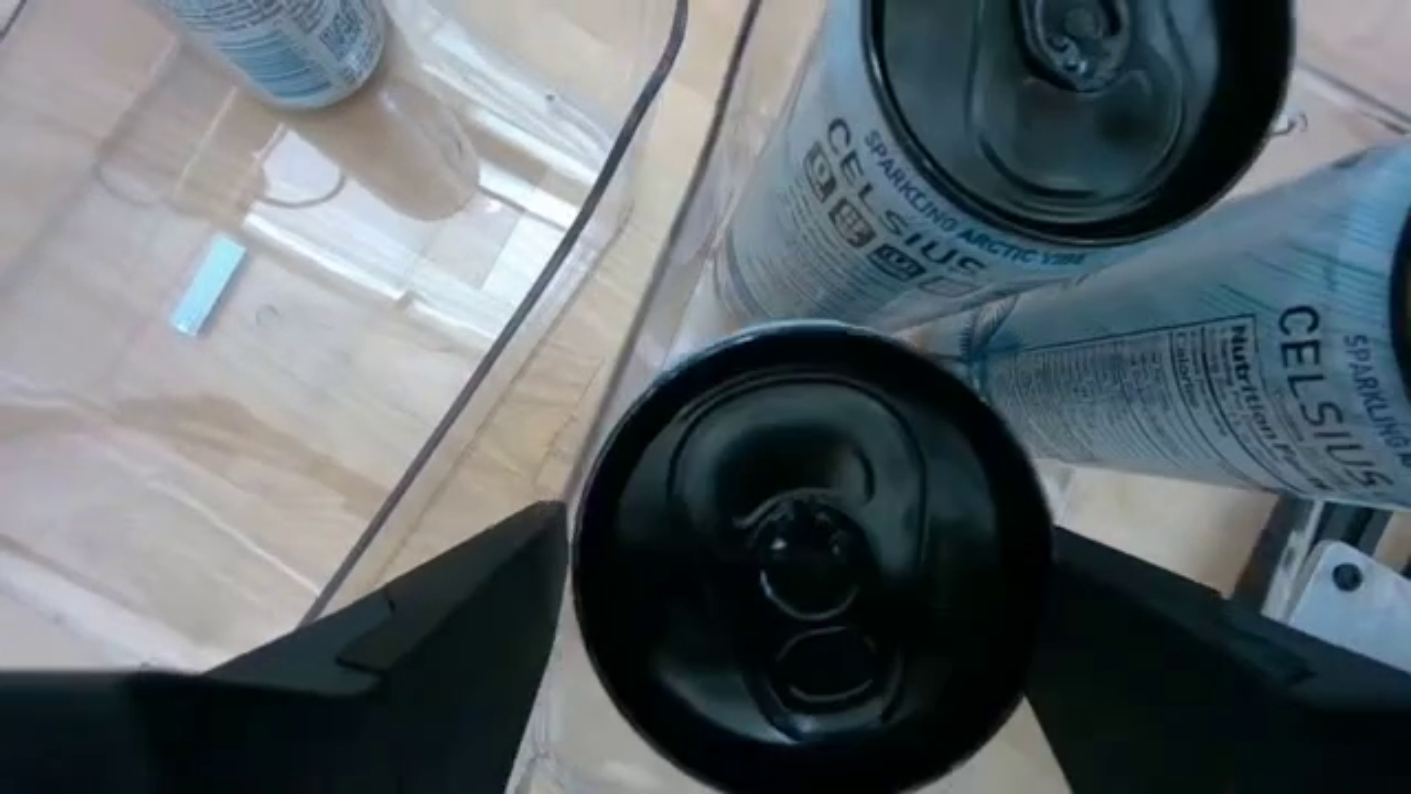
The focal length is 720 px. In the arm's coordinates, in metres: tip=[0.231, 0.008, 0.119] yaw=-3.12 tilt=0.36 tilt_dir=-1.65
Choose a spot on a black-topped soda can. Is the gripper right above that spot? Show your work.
Black-topped soda can: at (814, 550)
Spot straight below the gripper: (778, 521)
Offset right in the picture: about 0.002 m
Offset up in the picture: about 0.000 m
Picture right, in the arm's axes = (cos(yaw), sin(yaw)) = (cos(-3.12), sin(-3.12)) = (-1.000, -0.022)
Picture up, in the arm's axes = (-sin(yaw), cos(yaw)) = (0.022, -1.000)
Move = offset right * picture right + offset up * picture up = 0.002 * (-1.000, -0.022) + 0.000 * (0.022, -1.000) = (-0.002, 0.000) m
New position = tip + move = (0.231, 0.008) + (-0.002, 0.000) = (0.229, 0.008) m
Distance to move = sqrt((-0.002)^2 + 0.000^2) = 0.002 m
Lined up (within 0.02 m)? 0.002 < 0.02, so yes
